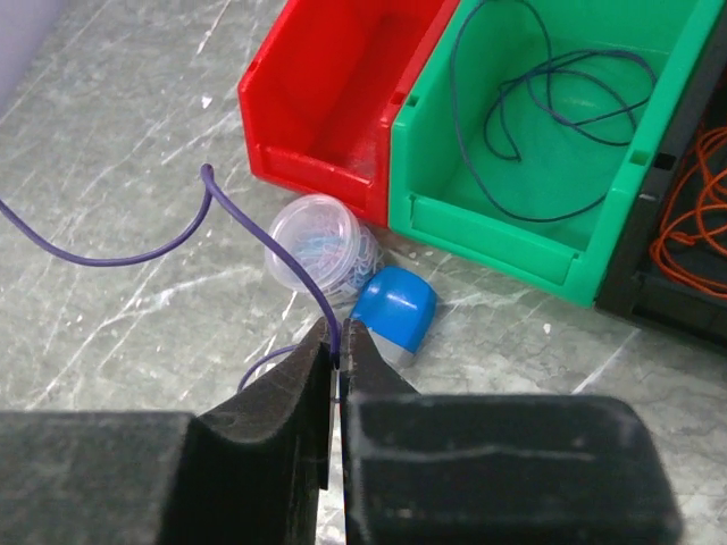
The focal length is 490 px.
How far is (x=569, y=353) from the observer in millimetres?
266

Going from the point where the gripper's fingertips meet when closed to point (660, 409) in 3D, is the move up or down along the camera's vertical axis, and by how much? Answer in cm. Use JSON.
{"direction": "down", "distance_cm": 5.0}

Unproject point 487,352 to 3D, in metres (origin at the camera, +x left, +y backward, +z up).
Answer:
(-0.071, -0.283, -0.046)

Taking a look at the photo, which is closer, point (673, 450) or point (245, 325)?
point (673, 450)

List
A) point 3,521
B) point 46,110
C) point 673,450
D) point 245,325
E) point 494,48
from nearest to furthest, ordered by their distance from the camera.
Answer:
1. point 3,521
2. point 673,450
3. point 494,48
4. point 245,325
5. point 46,110

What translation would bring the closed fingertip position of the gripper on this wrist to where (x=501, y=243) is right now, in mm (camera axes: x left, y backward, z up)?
(-78, -107, 33)

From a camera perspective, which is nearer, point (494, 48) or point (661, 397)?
point (661, 397)

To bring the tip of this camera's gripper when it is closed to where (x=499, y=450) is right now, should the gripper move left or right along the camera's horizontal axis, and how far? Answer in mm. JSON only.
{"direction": "right", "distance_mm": 16}

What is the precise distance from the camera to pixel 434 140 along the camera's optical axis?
281mm

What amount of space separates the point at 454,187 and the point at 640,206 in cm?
13.0

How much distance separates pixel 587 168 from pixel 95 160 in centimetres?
44.6

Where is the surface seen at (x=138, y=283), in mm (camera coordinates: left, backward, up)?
(188, -409, -9)

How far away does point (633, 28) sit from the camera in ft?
0.94

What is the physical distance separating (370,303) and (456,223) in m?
0.07

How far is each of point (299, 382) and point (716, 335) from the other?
0.21 meters

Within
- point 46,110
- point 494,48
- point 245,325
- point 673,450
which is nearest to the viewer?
point 673,450

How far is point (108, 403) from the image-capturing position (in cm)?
38.3

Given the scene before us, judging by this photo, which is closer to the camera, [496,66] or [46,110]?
[496,66]

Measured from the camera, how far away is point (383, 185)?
283mm

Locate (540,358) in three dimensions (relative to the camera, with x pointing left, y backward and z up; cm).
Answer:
(-9.7, -27.2, -4.7)

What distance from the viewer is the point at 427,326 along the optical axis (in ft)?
0.97

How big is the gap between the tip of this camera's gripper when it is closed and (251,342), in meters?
0.21

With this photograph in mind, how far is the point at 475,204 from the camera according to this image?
1.017 feet

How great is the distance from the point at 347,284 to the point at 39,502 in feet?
0.86

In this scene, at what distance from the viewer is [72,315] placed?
0.43 m

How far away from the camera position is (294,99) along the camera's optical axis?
351mm
